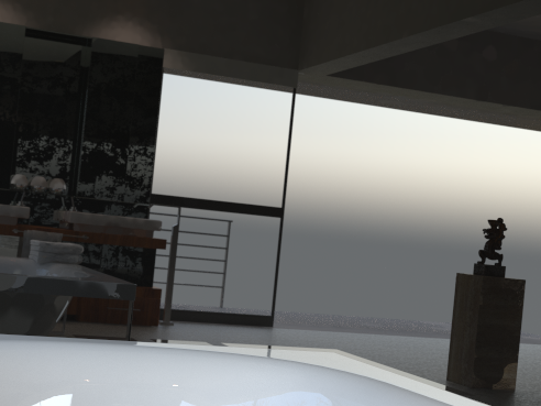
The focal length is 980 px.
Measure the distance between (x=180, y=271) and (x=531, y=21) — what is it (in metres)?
1.94

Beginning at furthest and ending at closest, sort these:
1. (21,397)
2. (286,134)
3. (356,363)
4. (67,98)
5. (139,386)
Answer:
(286,134) → (67,98) → (356,363) → (139,386) → (21,397)

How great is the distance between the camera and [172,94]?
3776 mm

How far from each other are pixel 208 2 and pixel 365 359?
1596 millimetres

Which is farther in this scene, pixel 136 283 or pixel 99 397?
pixel 136 283

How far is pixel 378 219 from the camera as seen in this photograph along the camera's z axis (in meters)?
4.11

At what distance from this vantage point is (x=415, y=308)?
4.17m

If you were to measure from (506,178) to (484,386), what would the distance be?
0.92 meters

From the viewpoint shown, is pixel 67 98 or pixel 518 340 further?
pixel 518 340

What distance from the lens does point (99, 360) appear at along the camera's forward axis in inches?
91.9

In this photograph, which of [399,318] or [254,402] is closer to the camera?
[254,402]

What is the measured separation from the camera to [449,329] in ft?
13.9

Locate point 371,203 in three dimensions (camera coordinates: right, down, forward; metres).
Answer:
(0.42, 0.00, 4.10)

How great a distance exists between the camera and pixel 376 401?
213cm

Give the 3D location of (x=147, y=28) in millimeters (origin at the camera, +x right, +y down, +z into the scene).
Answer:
(-469, -668, 3740)

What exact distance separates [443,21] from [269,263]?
1.30 metres

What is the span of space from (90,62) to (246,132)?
2.20ft

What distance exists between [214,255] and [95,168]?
582mm

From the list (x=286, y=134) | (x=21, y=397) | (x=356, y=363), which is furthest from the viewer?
(x=286, y=134)

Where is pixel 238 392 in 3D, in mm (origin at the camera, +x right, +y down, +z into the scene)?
(-79, 462, 2370)

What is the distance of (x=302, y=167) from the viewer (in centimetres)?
398

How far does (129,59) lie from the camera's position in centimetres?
371

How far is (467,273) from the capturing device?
4.27 meters
